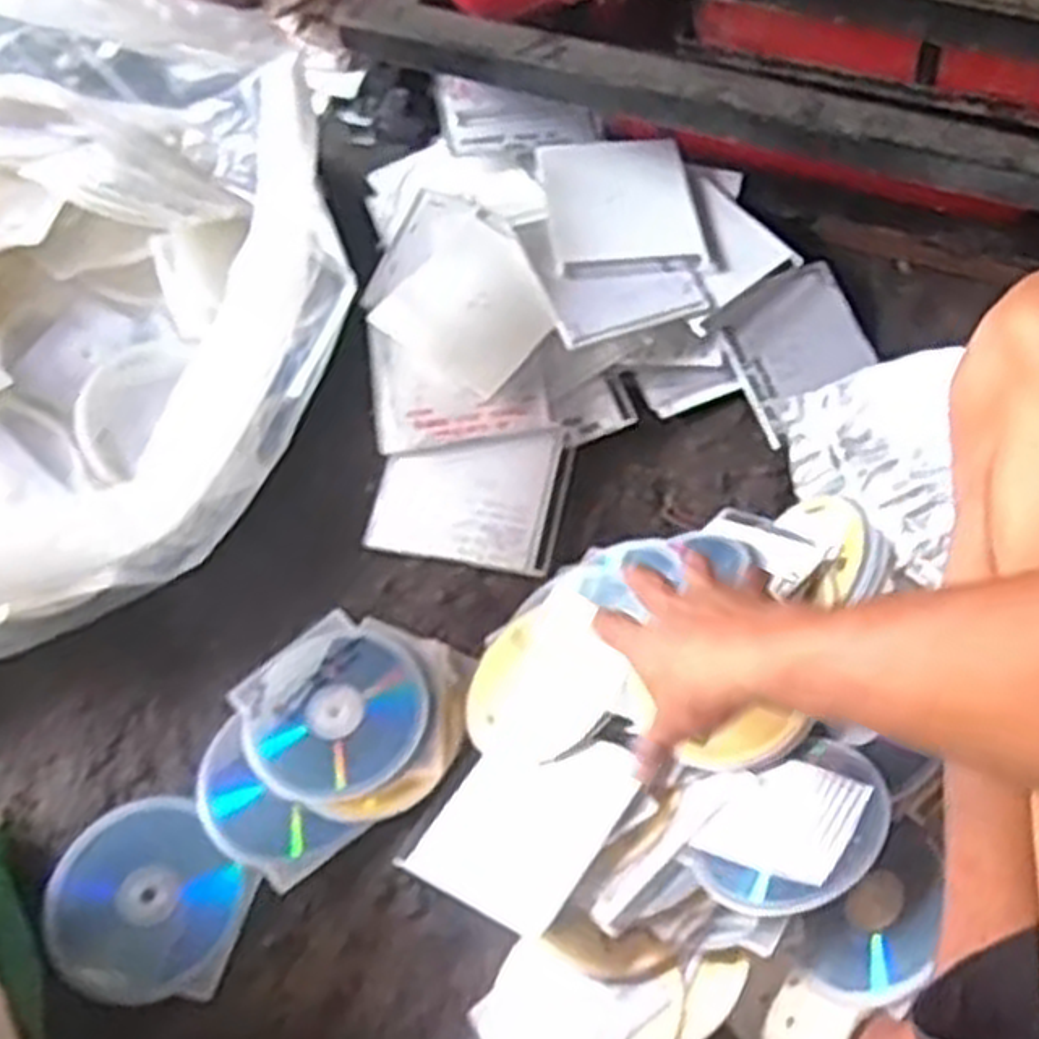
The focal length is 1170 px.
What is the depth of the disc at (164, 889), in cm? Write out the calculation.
Opposite edges: (44, 892), (257, 892)
Actual size ≈ 13.5 cm
Size in the image = 257 − 44 = 213 px
Depth = focal length × actual size ÷ size in the image = 1170 × 13.5 ÷ 213 = 74.2 cm
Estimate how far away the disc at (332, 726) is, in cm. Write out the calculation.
Opposite edges: (255, 775), (418, 656)
Actual size ≈ 13.9 cm
Size in the image = √((418 − 255)² + (775 − 656)²) = 202 px
Depth = focal length × actual size ÷ size in the image = 1170 × 13.9 ÷ 202 = 80.5 cm
